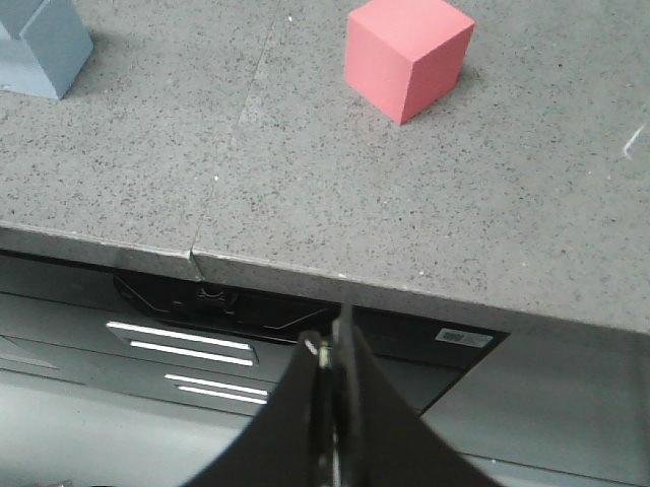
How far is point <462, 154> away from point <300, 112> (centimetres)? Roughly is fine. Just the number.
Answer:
12
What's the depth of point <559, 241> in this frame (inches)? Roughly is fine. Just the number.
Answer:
13
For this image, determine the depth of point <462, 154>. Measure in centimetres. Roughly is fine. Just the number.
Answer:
36
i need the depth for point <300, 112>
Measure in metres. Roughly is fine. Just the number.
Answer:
0.37
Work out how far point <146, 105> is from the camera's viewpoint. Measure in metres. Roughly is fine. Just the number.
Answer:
0.37
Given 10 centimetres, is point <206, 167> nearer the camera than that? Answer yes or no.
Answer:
no
